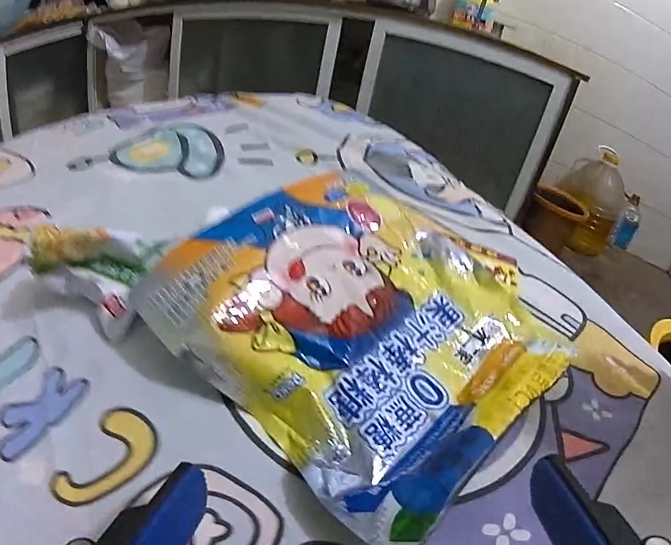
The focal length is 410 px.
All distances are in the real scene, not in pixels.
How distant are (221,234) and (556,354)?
0.19 metres

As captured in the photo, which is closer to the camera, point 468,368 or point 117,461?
point 117,461

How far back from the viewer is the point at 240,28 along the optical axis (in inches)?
46.83

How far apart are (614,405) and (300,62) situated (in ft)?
4.37

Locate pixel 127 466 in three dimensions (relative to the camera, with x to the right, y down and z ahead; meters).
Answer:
(-0.086, 0.073, 0.134)

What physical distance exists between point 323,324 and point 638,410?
0.21m

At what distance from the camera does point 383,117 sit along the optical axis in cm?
125.9

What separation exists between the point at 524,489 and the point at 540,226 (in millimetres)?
1392

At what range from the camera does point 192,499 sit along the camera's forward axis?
93 mm

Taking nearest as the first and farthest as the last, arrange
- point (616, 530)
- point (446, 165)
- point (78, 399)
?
point (616, 530), point (78, 399), point (446, 165)

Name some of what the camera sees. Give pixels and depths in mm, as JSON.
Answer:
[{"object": "table", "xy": [39, 417], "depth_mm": 143}, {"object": "crumpled wrapper", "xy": [85, 261], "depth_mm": 187}, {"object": "big shiny snack bag", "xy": [369, 331], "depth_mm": 190}]

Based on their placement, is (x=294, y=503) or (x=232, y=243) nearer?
(x=294, y=503)

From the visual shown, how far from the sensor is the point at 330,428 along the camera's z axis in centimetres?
15.7

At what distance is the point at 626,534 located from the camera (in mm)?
55

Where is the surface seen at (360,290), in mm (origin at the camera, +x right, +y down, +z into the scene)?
(13, 9, 204)

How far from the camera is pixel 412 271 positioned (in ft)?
0.73

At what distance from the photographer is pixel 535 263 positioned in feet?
1.05

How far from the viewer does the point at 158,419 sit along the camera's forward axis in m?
0.16
